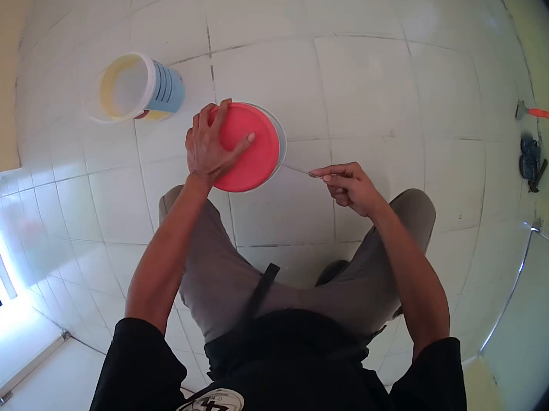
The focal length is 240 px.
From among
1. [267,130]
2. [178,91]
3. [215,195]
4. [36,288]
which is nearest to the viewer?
[267,130]

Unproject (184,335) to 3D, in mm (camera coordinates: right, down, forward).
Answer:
(-383, 593, 882)

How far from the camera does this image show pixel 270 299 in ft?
1.441

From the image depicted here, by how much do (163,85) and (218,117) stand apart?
22.8 cm

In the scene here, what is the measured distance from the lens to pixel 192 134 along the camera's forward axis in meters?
0.433

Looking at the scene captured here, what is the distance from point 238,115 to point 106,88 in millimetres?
370

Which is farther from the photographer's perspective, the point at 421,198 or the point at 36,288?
the point at 36,288

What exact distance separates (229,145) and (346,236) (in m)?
0.443

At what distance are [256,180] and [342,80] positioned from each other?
0.388m

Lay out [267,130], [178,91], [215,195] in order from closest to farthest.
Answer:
1. [267,130]
2. [178,91]
3. [215,195]

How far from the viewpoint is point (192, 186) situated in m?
0.414

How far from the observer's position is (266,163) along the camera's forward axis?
45.6 centimetres

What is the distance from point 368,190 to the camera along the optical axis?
417mm

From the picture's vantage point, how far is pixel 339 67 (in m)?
0.553

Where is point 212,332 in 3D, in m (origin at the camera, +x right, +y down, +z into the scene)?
(-0.125, 0.277, 0.442)

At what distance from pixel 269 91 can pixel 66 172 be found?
0.952 m

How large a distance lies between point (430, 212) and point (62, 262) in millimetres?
1659

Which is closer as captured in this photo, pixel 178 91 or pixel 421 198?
pixel 421 198

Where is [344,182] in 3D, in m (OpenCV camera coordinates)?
(0.134, -0.042, 0.434)

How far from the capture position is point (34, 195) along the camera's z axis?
80.2 centimetres

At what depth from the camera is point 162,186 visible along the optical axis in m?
0.695

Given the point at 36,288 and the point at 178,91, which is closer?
the point at 178,91

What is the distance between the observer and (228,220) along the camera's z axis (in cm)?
71.0
